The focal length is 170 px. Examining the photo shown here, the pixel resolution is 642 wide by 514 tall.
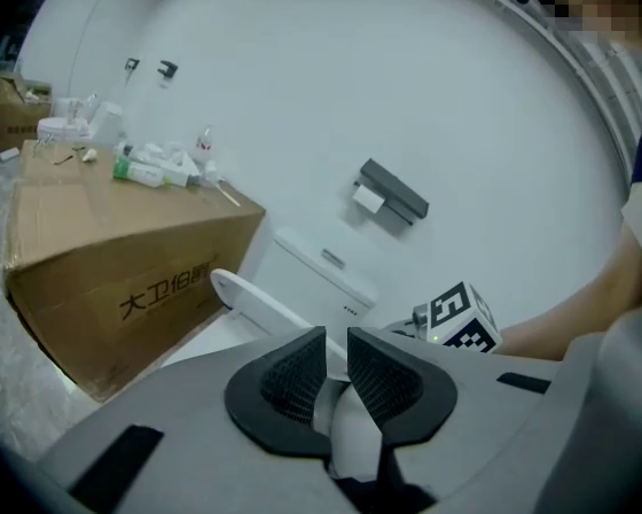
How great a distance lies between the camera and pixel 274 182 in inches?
27.55

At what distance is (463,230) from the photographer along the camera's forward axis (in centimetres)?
57.6

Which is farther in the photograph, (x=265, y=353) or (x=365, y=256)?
(x=365, y=256)

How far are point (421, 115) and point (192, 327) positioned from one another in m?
1.328

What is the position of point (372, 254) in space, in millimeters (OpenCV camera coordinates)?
(215, -11, 709)

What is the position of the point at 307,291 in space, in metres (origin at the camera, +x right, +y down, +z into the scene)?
(-0.038, 0.102, 0.500)

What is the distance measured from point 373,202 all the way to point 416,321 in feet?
1.546

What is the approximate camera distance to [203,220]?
43.8 cm

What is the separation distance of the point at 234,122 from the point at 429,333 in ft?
3.330

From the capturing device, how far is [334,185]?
64.9 cm

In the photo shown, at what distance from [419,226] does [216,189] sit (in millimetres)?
853

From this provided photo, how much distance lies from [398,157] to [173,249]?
78.3cm

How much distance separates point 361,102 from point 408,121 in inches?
7.52

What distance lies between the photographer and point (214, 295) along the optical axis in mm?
767

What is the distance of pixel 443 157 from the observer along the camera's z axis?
498 millimetres

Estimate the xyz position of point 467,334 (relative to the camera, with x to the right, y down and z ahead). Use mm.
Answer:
(139, 78, 129)

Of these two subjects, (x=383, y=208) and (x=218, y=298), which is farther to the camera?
(x=218, y=298)

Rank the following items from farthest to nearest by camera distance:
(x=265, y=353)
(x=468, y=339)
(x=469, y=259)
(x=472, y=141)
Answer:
1. (x=469, y=259)
2. (x=472, y=141)
3. (x=468, y=339)
4. (x=265, y=353)

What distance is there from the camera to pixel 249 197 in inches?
29.54

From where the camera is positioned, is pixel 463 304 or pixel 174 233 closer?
pixel 463 304

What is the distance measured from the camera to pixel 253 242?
0.816m

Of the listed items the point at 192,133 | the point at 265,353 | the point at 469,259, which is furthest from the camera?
the point at 192,133

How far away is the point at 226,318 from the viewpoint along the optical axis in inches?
19.04
